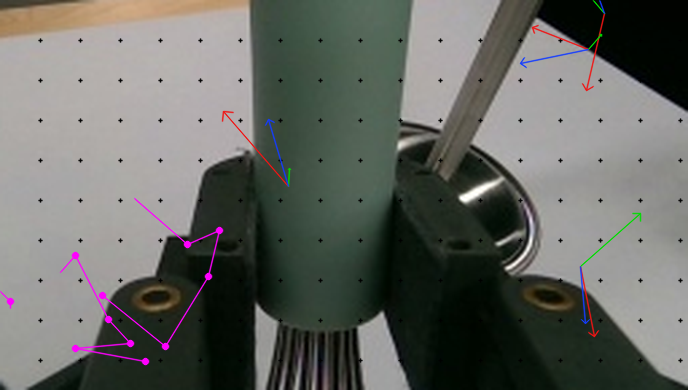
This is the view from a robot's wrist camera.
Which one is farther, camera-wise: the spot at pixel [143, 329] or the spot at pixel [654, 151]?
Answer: That would be the spot at pixel [654, 151].
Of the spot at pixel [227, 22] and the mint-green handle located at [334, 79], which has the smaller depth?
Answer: Closer: the mint-green handle located at [334, 79]
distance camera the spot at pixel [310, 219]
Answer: 0.09 m, roughly.
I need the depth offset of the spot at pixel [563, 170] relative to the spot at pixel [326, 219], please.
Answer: Just about 0.36 m.
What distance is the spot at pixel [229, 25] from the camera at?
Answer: 0.49 m, roughly.
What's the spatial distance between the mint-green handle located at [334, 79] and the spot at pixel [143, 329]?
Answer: Looks like 0.04 m.
